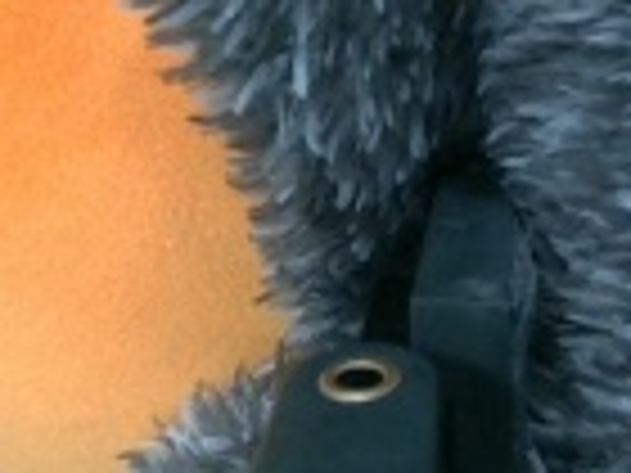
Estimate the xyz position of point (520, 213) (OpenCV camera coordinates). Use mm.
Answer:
(18, -2, 85)

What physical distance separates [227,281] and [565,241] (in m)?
0.04

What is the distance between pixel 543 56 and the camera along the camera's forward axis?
0.08 meters

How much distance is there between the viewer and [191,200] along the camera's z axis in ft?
0.35

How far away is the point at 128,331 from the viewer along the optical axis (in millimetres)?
115

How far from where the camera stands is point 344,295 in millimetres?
89

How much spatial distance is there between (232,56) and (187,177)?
31 mm

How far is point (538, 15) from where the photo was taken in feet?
0.26

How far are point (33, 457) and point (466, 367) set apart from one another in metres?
0.07

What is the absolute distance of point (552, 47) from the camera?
8.0cm

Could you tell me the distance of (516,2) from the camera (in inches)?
3.16

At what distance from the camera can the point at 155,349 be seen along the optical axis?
11.6 centimetres

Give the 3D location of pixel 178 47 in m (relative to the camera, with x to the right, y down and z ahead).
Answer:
(-0.010, -0.014, 0.077)

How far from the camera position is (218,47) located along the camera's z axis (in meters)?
0.08

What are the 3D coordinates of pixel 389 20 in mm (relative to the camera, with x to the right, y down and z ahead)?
(6, -18, 81)
